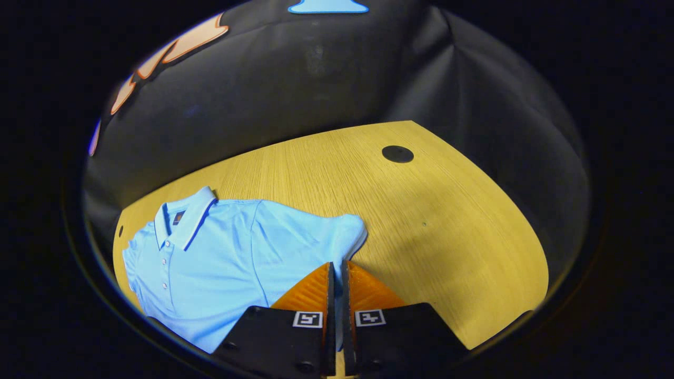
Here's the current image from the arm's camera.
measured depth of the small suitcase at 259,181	small suitcase not found
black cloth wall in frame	yes
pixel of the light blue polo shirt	221,263
